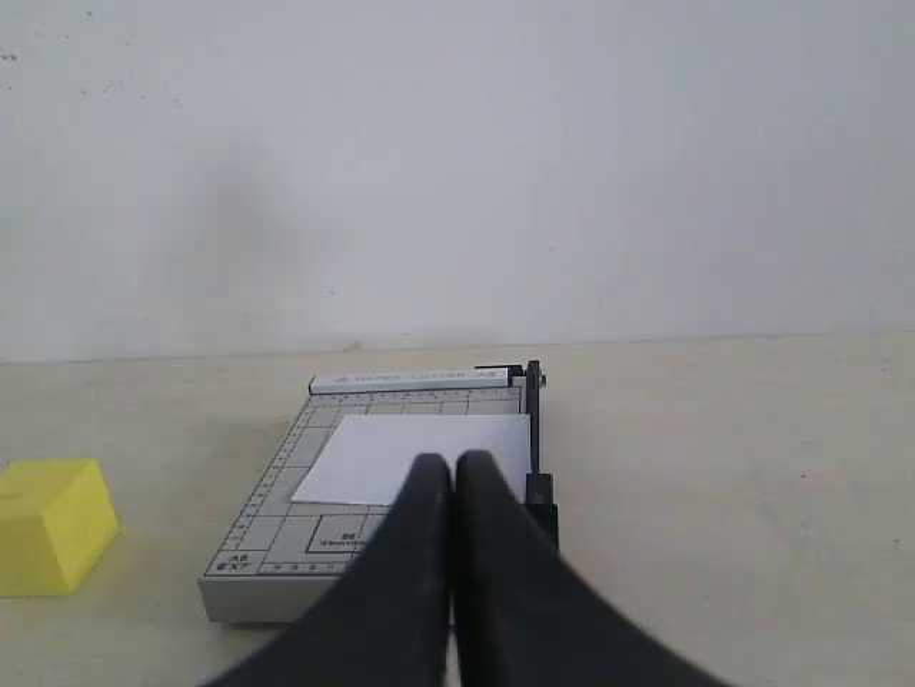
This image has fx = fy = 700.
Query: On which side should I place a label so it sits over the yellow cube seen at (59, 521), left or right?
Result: left
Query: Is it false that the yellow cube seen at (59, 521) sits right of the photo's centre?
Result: yes
